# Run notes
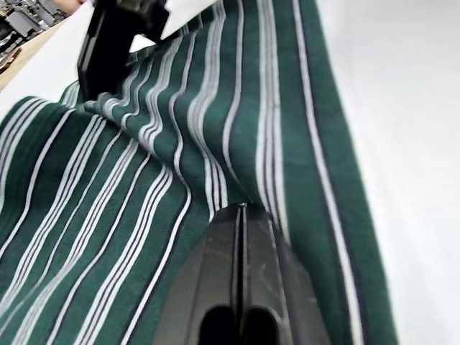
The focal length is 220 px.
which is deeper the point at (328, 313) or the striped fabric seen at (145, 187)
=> the striped fabric seen at (145, 187)
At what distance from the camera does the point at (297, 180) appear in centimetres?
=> 9.6 centimeters
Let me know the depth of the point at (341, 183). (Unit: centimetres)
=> 9.3 centimeters
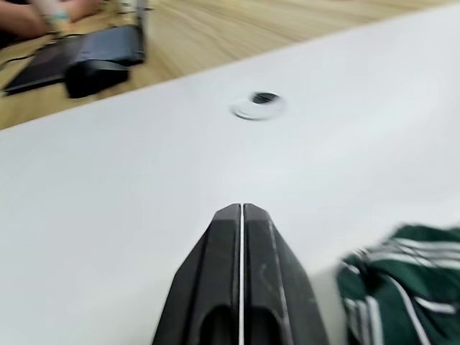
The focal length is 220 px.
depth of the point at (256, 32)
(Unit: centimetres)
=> 40.8 centimeters
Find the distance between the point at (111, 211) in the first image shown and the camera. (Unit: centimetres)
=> 12.7 centimeters
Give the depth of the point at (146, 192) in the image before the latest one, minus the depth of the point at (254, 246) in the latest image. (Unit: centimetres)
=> 5.8 centimeters
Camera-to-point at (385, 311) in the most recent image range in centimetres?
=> 10.5 centimeters
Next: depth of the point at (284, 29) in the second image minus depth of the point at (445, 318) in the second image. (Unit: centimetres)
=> 30.7 centimeters
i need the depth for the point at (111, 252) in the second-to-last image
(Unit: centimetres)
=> 11.2 centimeters
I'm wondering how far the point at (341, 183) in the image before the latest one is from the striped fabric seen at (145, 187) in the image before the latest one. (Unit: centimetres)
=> 10.4 centimeters
